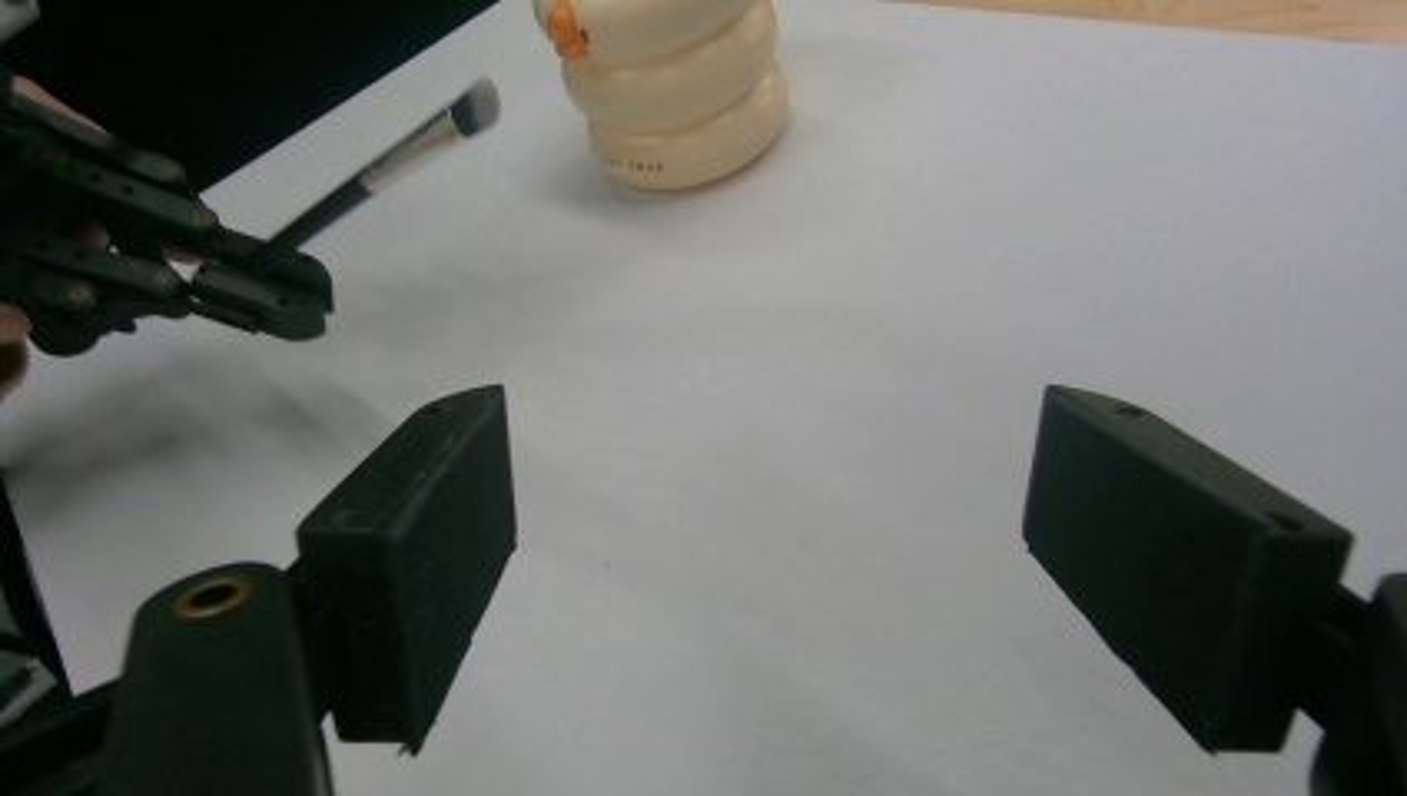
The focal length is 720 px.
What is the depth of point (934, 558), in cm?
20.4
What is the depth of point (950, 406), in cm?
23.4
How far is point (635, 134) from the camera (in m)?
0.326
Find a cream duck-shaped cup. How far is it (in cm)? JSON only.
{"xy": [671, 71], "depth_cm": 29.8}
